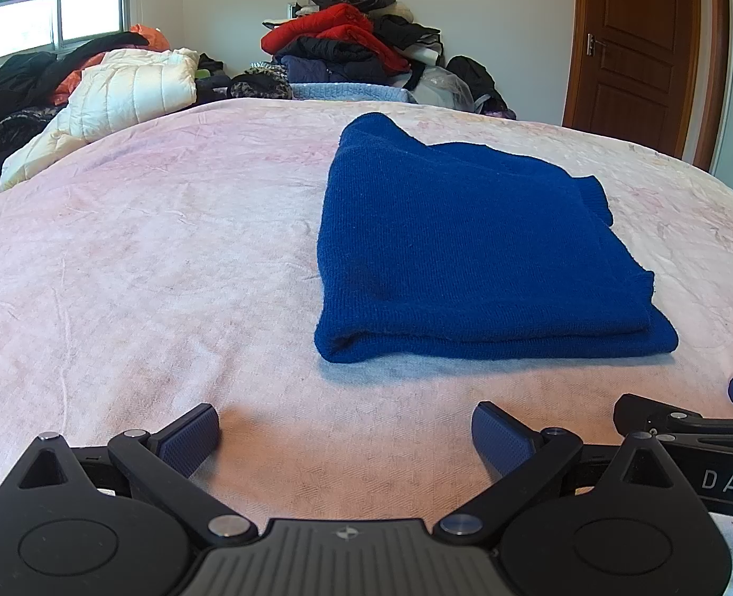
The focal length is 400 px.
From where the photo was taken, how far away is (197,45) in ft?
7.37

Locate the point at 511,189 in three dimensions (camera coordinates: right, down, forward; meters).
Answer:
(0.082, -0.062, 0.207)

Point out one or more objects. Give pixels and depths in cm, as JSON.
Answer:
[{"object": "folded dark-blue knit sweater", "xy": [462, 259], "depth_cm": 16.5}, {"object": "wrinkled pale-pink sheet", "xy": [140, 280], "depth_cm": 18.1}]

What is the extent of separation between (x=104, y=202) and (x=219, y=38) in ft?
8.92

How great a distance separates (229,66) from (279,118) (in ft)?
7.89

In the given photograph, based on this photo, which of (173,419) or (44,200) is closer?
(173,419)

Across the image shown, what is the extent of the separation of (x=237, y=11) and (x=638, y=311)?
290.5 cm

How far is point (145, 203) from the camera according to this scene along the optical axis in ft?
0.88

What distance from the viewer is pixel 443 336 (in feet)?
0.46

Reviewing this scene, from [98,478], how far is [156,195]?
26.8 centimetres

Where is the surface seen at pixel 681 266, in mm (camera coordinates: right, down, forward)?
(248, -27, 236)

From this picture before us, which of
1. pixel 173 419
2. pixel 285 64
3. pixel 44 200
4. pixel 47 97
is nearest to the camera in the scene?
pixel 173 419

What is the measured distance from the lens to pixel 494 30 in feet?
5.92

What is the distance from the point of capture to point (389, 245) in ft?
0.55

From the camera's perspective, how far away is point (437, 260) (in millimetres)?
164

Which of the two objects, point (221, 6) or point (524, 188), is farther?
point (221, 6)

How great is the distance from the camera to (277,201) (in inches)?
10.53

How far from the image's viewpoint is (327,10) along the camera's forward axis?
1395 millimetres
